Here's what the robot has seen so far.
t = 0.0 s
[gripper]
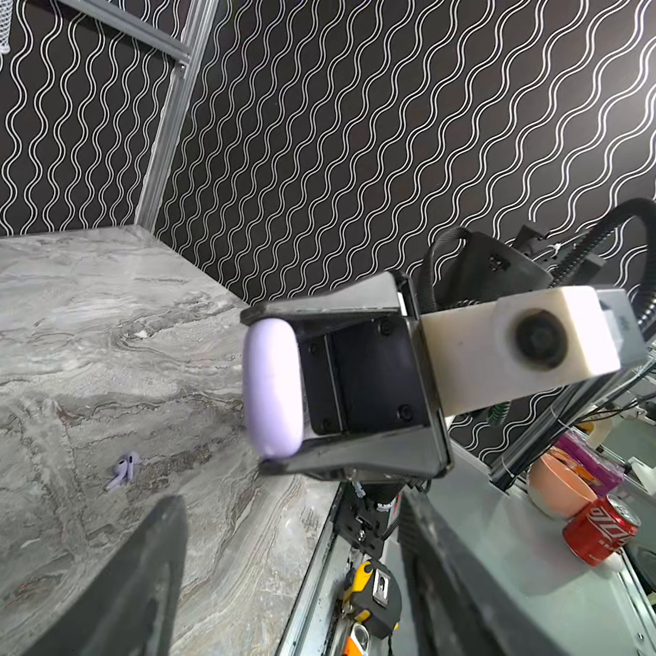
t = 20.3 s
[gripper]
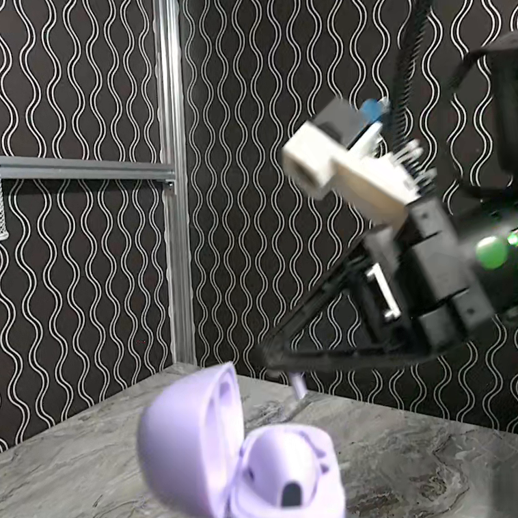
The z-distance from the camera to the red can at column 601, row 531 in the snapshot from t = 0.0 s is 25.4 inches.
